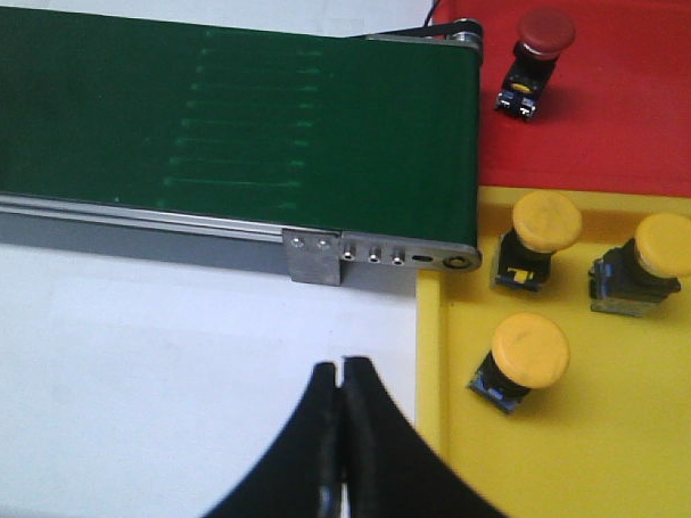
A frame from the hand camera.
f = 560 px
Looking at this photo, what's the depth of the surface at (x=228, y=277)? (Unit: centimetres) Roughly 38 centimetres
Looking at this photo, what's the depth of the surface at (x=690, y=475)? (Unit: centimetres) Roughly 33 centimetres
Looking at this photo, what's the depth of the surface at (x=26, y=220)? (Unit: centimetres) Roughly 40 centimetres
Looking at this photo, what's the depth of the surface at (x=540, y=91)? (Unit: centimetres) Roughly 41 centimetres
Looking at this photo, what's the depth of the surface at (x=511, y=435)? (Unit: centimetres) Roughly 33 centimetres
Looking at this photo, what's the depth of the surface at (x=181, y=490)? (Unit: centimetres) Roughly 32 centimetres
